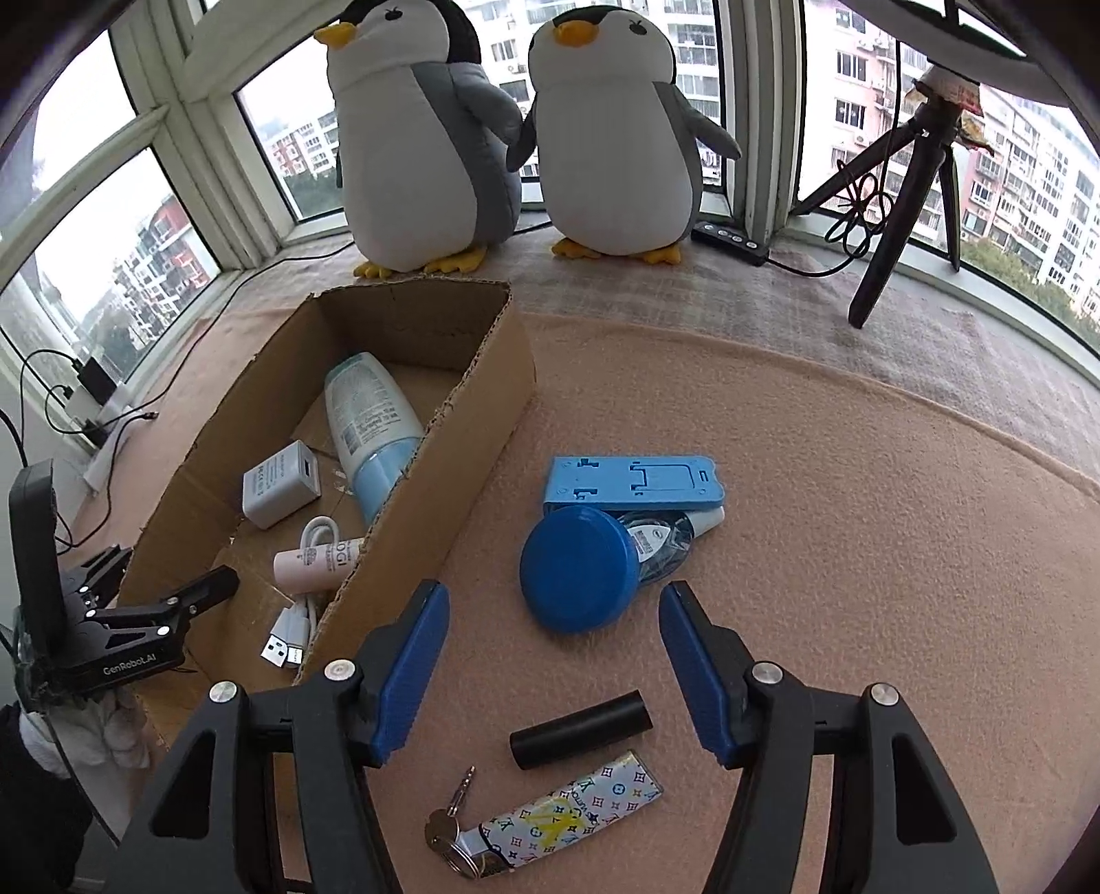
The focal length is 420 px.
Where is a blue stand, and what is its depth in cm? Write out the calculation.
Location: (633, 481)
Edges: (545, 485), (722, 485)
Apparent size = 722 − 545 = 177 px
True size ≈ 7.7 cm
Depth = focal length × true size ÷ apparent size = 420 × 7.7 ÷ 177 = 18.3 cm
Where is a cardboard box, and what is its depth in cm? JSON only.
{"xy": [441, 467], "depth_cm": 15.5}
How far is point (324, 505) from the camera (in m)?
0.21
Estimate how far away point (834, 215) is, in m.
0.27
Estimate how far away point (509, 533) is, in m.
0.19
